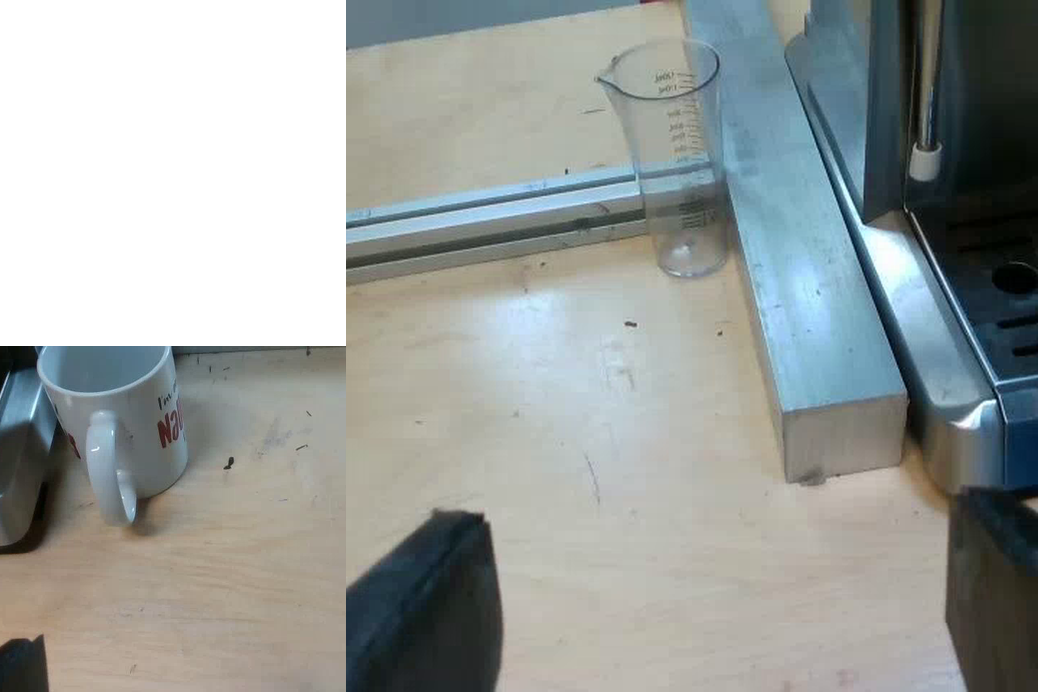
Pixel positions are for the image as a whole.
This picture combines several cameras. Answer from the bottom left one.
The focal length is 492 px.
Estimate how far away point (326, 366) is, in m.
0.423
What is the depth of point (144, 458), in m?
0.323
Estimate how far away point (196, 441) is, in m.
0.386
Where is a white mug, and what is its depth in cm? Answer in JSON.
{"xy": [120, 414], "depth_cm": 28.8}
